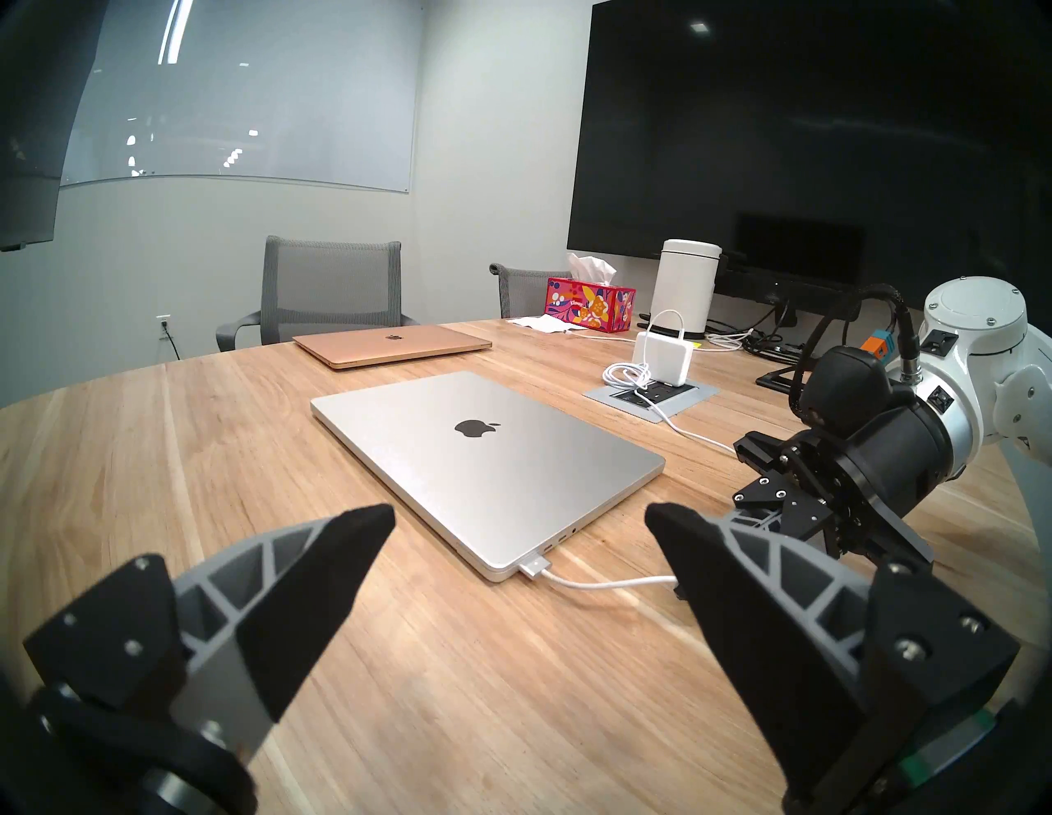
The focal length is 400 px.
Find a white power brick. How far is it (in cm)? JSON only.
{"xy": [666, 360], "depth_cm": 64.8}
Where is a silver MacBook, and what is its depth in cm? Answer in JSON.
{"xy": [506, 473], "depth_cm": 32.7}
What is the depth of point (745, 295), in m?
1.112
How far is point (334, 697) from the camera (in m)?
0.162
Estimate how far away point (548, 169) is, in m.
1.627
